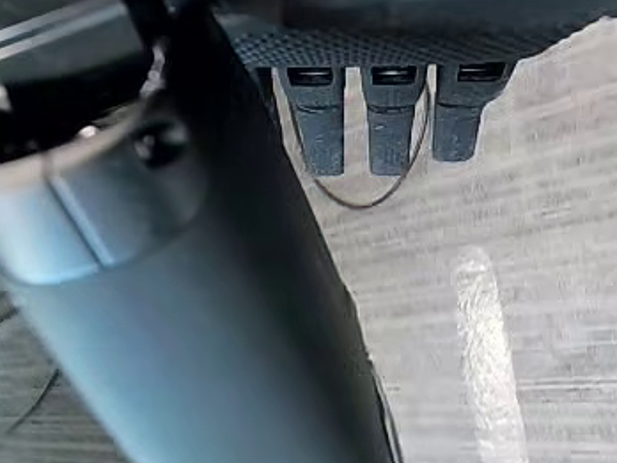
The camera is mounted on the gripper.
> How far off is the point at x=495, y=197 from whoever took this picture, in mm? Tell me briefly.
Somewhere near 666mm.
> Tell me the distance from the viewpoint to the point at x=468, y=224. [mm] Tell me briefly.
Somewhere near 689mm.
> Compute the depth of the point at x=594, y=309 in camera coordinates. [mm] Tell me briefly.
590mm, roughly.
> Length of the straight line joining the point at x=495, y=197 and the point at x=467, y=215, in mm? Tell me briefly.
Estimated: 45mm.
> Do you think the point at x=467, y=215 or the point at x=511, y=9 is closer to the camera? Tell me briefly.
Going with the point at x=511, y=9.
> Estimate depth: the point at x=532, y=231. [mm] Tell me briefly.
About 636mm from the camera.
